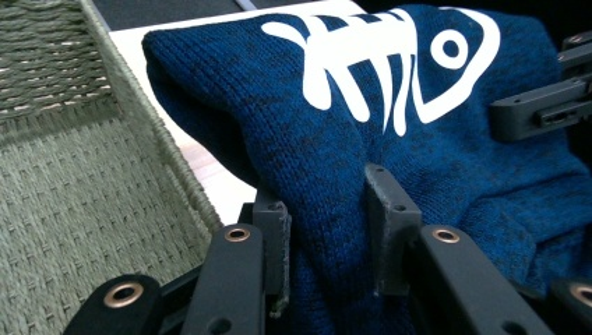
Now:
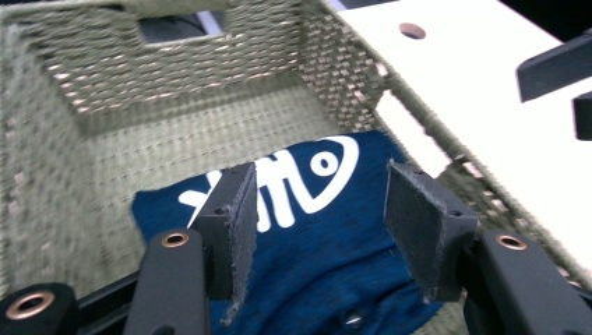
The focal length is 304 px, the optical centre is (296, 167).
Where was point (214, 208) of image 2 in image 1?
on the gripper
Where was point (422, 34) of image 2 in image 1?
hidden
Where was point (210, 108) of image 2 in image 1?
out of view
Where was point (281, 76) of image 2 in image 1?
[91, 105]
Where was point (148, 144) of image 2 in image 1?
out of view
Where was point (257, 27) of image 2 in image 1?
[23, 48]
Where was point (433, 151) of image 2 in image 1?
hidden
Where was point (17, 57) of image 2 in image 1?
out of view
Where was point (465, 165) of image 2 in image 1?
hidden
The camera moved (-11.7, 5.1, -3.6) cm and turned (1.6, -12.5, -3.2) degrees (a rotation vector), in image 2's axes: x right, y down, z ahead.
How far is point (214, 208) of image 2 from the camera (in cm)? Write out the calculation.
Match in image 1: it moves with the camera, so can't triangulate
Depth by eye ≈ 7.4 cm
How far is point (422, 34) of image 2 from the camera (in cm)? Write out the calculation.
Match in image 1: hidden, so can't triangulate
Depth by eye ≈ 49.5 cm
